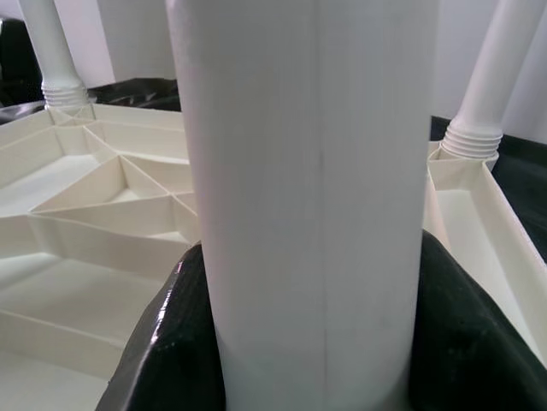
[request] Is distance camera to point (427,264) smaller than 13 centimetres? Return JSON.
[reply] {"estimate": true}
[request] Is distance camera to point (442,282) smaller than 10 centimetres? Return JSON.
[reply] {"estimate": true}
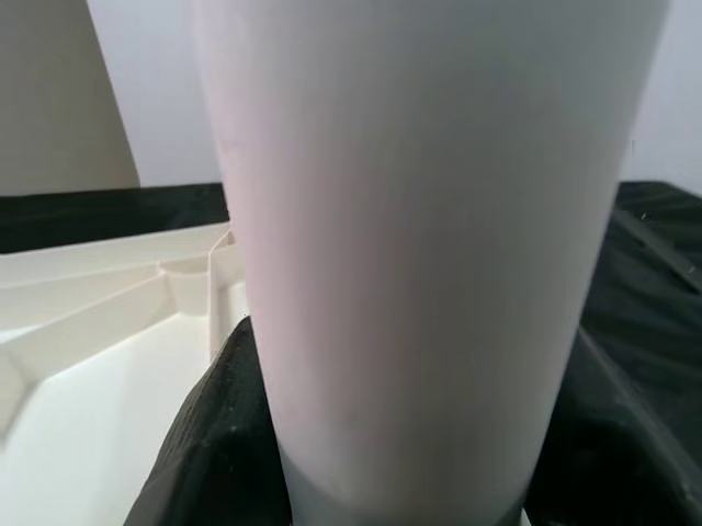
[request] Is distance camera to point (306,435) smaller than 4 centimetres? Return JSON.
[reply] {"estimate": false}
[request] Is distance camera to point (575,196) smaller than 3 centimetres? Return JSON.
[reply] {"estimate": false}
